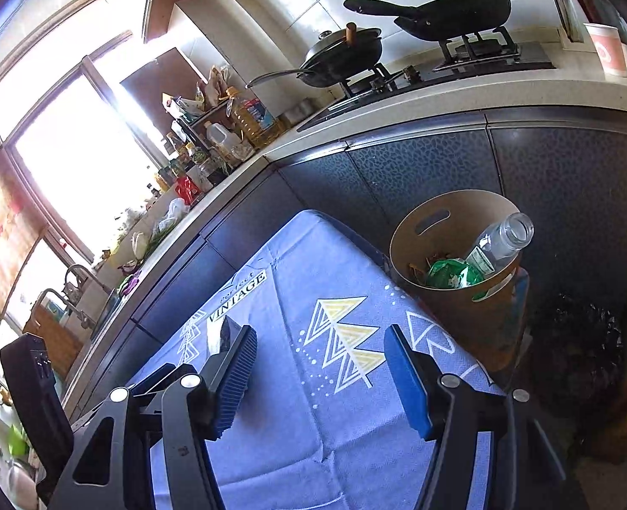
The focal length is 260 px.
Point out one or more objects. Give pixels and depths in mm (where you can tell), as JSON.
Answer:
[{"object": "green wrapper", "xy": [451, 274], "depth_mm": 369}, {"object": "brown paper bin", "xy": [457, 225], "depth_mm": 428}, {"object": "clear plastic bottle", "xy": [506, 236]}]

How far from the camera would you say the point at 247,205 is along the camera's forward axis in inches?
36.30

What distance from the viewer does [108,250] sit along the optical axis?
1.04m

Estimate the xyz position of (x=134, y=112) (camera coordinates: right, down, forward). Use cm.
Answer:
(-102.6, -82.5, 106.0)

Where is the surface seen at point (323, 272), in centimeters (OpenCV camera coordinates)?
(1.5, 2.7, 39.3)

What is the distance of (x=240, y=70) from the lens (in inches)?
39.67

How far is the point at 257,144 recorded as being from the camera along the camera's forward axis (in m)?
1.11

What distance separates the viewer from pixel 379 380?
22.8cm

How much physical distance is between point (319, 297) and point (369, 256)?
90 mm

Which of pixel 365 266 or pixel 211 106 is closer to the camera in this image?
pixel 365 266

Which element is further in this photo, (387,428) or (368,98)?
(368,98)

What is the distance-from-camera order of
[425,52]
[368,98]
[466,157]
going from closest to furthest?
[466,157] → [368,98] → [425,52]

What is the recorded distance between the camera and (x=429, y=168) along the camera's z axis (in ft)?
1.68

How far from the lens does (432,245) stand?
0.45m

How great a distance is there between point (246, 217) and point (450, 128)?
731 mm

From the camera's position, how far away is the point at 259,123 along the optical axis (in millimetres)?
1048

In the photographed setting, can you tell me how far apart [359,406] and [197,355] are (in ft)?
1.18

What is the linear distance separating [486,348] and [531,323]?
341mm
